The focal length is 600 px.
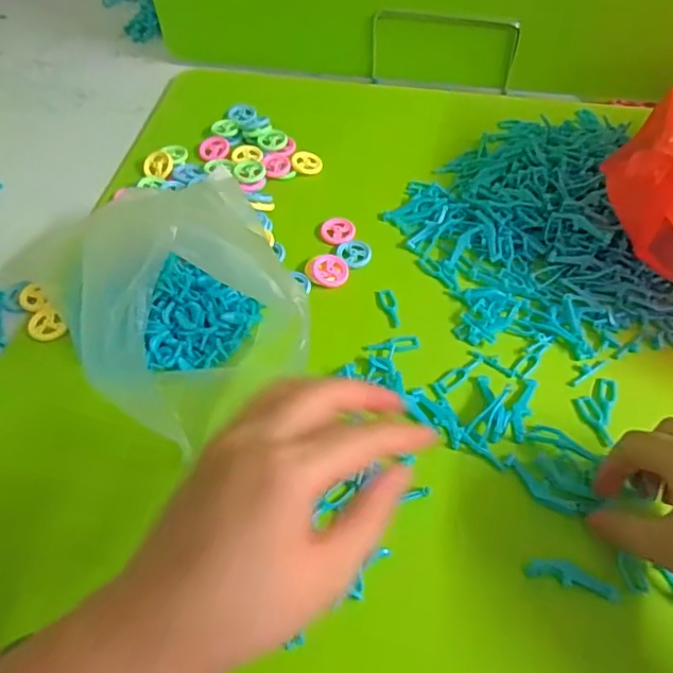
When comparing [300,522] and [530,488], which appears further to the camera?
[530,488]

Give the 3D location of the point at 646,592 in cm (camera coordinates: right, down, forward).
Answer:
(17.6, 14.5, 34.4)

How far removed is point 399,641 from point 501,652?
56mm

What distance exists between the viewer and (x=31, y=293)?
47.4 centimetres

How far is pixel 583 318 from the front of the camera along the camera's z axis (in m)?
0.451

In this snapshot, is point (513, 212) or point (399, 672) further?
point (513, 212)

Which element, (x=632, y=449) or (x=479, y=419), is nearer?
(x=632, y=449)

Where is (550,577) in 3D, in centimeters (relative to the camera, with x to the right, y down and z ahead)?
(12.4, 14.0, 35.4)

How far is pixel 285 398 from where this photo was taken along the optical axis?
259mm

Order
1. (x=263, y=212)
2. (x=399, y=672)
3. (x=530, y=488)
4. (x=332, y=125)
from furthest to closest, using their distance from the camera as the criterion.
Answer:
(x=332, y=125) → (x=263, y=212) → (x=530, y=488) → (x=399, y=672)

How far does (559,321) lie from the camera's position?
17.71 inches

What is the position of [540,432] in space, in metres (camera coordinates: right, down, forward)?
(0.136, 0.063, 0.399)

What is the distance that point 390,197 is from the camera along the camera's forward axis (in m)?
0.538

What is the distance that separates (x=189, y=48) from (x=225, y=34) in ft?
0.140

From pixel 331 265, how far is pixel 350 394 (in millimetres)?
222

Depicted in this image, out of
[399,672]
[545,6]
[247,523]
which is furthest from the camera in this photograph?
[545,6]

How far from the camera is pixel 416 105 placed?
613 millimetres

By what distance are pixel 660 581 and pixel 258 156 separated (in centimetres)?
45.3

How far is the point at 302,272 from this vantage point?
486 mm

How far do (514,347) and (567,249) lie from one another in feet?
0.336

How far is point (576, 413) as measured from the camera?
0.411 meters

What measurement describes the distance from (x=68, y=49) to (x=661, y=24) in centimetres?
68.4

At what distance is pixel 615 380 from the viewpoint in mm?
425
